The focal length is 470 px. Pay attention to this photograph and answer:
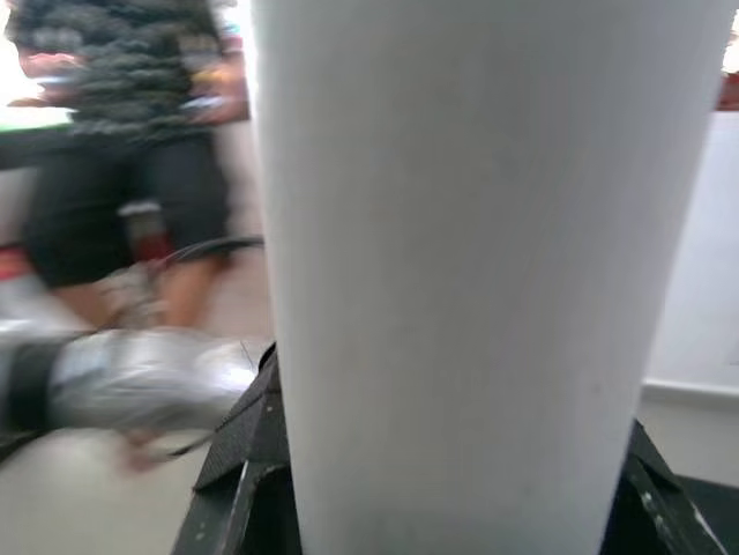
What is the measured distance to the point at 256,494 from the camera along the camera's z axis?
2.35 inches

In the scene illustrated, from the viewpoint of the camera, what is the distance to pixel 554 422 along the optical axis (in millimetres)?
53

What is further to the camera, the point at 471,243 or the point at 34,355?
the point at 34,355

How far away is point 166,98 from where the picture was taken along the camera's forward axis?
38.43 inches

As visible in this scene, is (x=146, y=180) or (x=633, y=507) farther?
(x=146, y=180)

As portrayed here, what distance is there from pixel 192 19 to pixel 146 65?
0.134m

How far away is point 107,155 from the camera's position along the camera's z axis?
0.968 metres

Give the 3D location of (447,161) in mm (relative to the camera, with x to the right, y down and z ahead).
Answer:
(7, -10, 43)

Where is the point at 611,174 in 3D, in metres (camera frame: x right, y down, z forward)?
(0.022, -0.009, 0.043)

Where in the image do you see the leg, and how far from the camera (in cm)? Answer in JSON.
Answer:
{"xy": [485, 267], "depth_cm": 4.6}

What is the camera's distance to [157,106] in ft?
3.200

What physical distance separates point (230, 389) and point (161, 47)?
3.082ft

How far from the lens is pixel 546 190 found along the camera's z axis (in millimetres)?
43

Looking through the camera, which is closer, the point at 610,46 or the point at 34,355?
the point at 610,46

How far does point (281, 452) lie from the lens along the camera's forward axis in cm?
6.4

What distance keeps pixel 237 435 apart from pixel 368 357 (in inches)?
1.19

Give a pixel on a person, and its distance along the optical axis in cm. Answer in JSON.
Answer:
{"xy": [128, 139], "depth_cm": 97.4}

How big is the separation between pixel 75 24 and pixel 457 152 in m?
1.180

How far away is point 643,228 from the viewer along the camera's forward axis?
47mm
